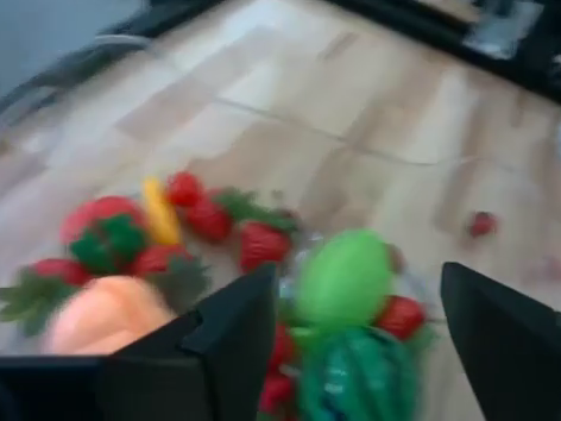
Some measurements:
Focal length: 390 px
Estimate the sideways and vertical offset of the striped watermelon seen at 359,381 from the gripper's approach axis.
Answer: 4 mm to the right / 71 mm down
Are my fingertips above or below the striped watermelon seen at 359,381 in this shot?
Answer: above
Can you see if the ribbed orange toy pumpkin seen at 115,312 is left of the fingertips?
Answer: yes
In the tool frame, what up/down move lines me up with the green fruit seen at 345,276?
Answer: 53 mm down
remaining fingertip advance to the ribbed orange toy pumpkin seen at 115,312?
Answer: 54 mm
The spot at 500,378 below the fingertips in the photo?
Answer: yes
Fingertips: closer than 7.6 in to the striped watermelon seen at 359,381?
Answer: yes
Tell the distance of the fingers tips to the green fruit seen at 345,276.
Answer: 108 mm
